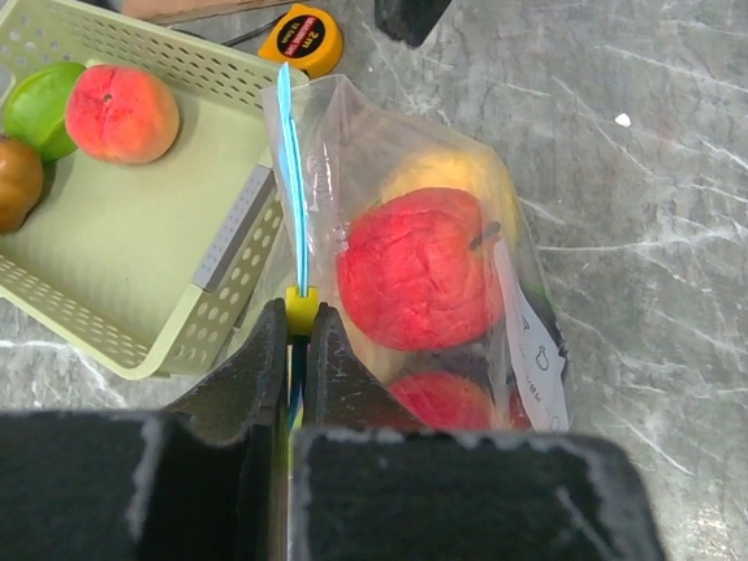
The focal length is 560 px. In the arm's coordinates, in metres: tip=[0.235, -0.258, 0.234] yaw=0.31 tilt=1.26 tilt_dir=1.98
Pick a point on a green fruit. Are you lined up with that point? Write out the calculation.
Green fruit: at (31, 111)
Where the gripper would land if lowered straight down: (428, 400)
Offset right in the picture ≈ -0.298 m
Offset up in the picture ≈ 0.226 m
Picture right, in the arm's axes = (cos(yaw), sin(yaw)) = (cos(0.31), sin(0.31)) = (0.952, 0.305)
Picture up, in the arm's axes = (-sin(yaw), cos(yaw)) = (-0.305, 0.952)
Move = offset right * picture right + offset up * picture up = -0.298 * (0.952, 0.305) + 0.226 * (-0.305, 0.952) = (-0.353, 0.124) m
Goal = tip + move = (0.235, -0.258) + (-0.353, 0.124) = (-0.118, -0.134) m
Distance to move = sqrt((-0.353)^2 + 0.124^2) = 0.374 m
Lined up (within 0.02 m)? 0.374 >= 0.02, so no
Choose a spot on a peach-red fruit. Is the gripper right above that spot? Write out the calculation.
Peach-red fruit: at (120, 111)
Where the gripper would land if lowered straight down: (428, 400)
Offset right in the picture ≈ -0.198 m
Offset up in the picture ≈ 0.197 m
Picture right, in the arm's axes = (cos(yaw), sin(yaw)) = (cos(0.31), sin(0.31)) = (0.952, 0.305)
Picture up, in the arm's axes = (-sin(yaw), cos(yaw)) = (-0.305, 0.952)
Move = offset right * picture right + offset up * picture up = -0.198 * (0.952, 0.305) + 0.197 * (-0.305, 0.952) = (-0.249, 0.127) m
Goal = tip + move = (0.235, -0.258) + (-0.249, 0.127) = (-0.014, -0.131) m
Distance to move = sqrt((-0.249)^2 + 0.127^2) = 0.280 m
Lined up (within 0.02 m)? 0.280 >= 0.02, so no
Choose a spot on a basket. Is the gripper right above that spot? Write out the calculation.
Basket: at (128, 264)
Where the gripper would land if lowered straight down: (428, 400)
Offset right in the picture ≈ -0.225 m
Offset up in the picture ≈ 0.106 m
Picture right, in the arm's axes = (cos(yaw), sin(yaw)) = (cos(0.31), sin(0.31)) = (0.952, 0.305)
Picture up, in the arm's axes = (-sin(yaw), cos(yaw)) = (-0.305, 0.952)
Move = offset right * picture right + offset up * picture up = -0.225 * (0.952, 0.305) + 0.106 * (-0.305, 0.952) = (-0.247, 0.032) m
Goal = tip + move = (0.235, -0.258) + (-0.247, 0.032) = (-0.012, -0.226) m
Distance to move = sqrt((-0.247)^2 + 0.032^2) = 0.249 m
Lined up (within 0.02 m)? 0.249 >= 0.02, so no
